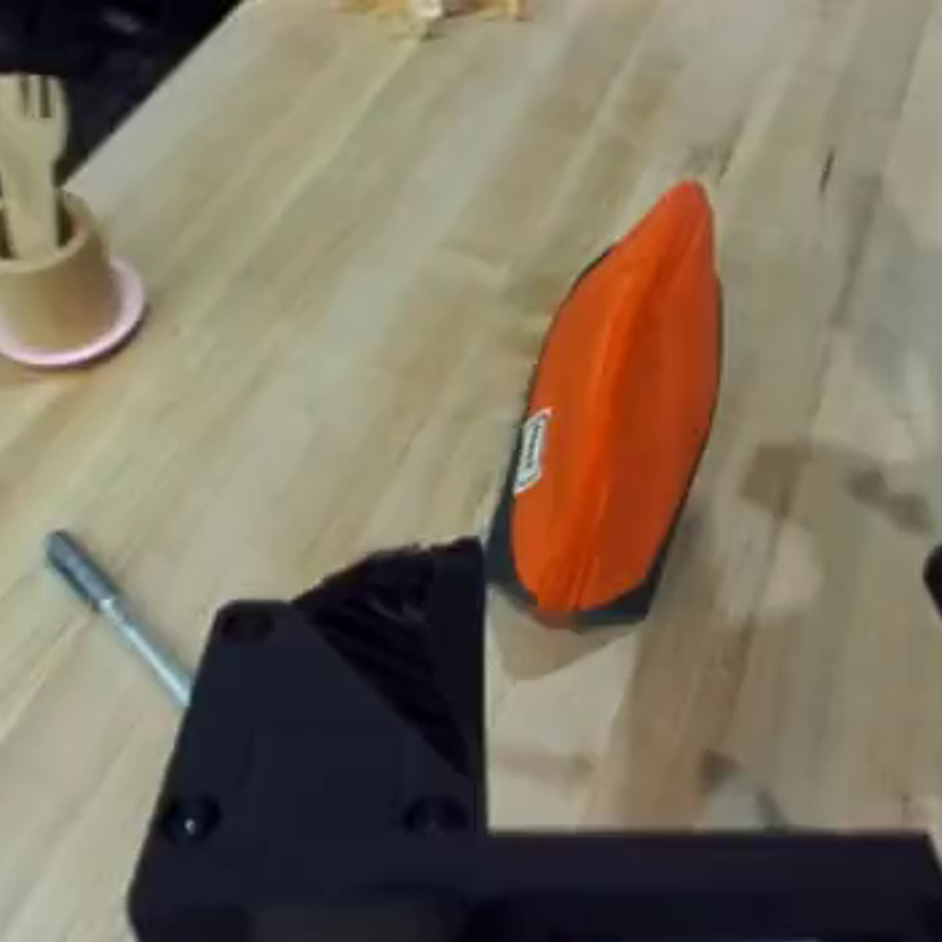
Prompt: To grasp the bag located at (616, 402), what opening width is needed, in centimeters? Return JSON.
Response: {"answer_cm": 8.5}

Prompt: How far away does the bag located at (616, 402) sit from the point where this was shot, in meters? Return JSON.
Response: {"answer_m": 0.382}

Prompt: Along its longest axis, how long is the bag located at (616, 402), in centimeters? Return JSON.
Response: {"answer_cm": 22.1}

